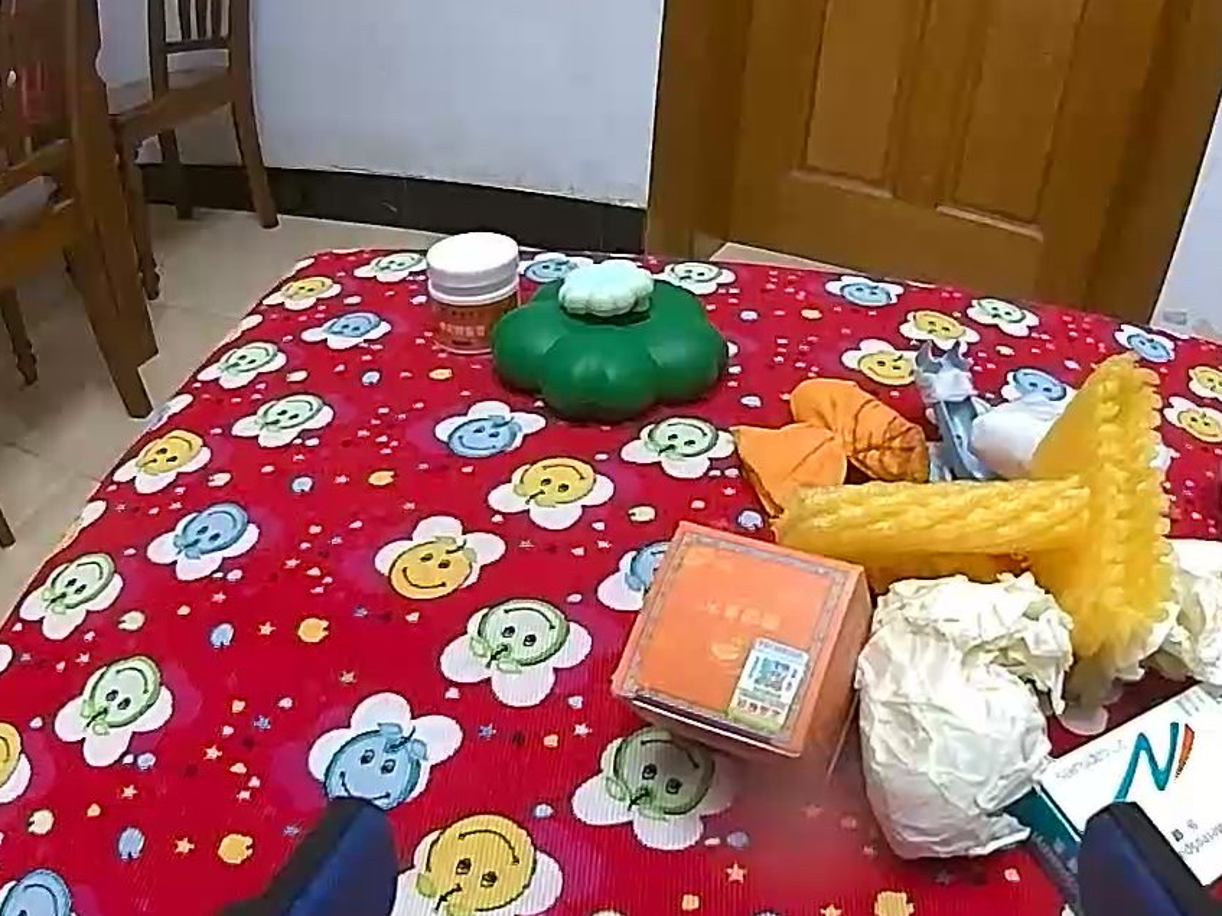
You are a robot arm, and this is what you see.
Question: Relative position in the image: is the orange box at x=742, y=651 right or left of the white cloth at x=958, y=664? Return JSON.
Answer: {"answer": "left"}

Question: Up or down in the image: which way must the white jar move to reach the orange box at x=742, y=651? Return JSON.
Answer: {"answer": "down"}

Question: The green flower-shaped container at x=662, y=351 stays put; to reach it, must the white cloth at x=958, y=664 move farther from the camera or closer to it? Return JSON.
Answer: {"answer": "farther"}

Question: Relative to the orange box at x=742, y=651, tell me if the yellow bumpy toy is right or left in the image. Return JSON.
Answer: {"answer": "right"}

